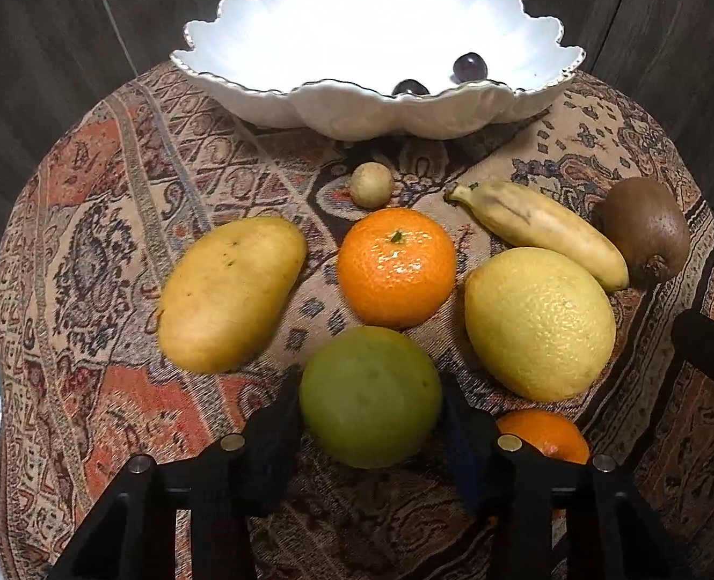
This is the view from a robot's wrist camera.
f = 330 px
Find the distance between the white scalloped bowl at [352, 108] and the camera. 12cm
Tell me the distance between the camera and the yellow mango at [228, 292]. 11cm
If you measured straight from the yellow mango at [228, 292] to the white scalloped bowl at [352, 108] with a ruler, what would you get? 9cm
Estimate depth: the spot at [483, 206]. 15cm
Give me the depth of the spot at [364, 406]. 9cm
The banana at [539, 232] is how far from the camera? 13cm
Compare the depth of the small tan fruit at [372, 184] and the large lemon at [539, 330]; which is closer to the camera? The large lemon
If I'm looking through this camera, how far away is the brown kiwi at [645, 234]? 11cm
